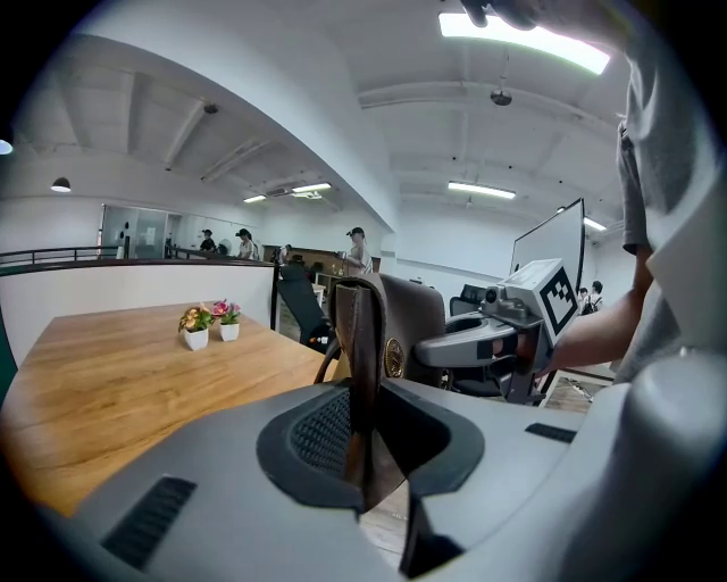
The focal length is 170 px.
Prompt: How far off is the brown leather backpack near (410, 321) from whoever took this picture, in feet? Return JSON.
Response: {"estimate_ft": 0.5}

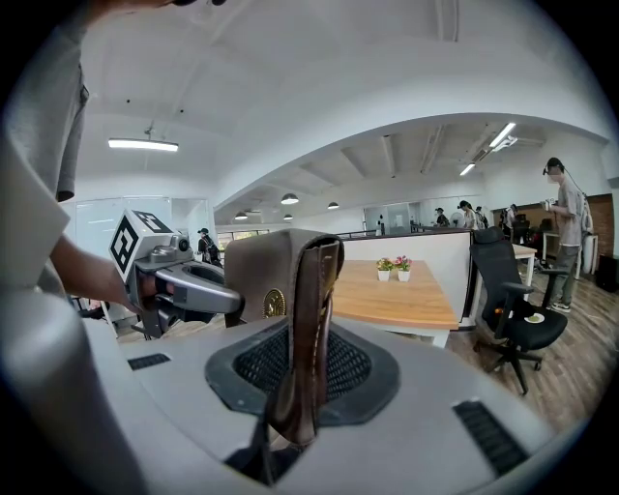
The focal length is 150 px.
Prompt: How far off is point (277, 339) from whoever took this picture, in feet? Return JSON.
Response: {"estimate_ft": 0.3}

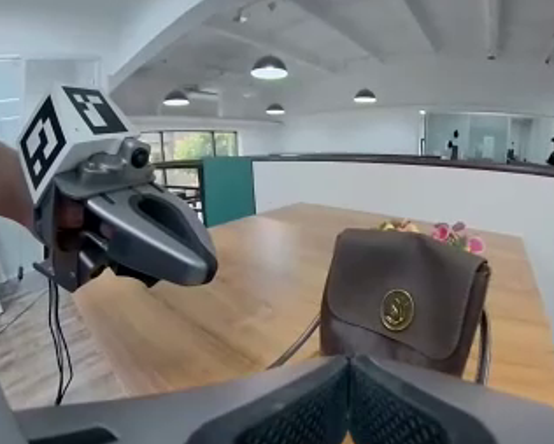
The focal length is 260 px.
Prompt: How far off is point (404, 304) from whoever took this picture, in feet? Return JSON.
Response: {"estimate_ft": 0.8}

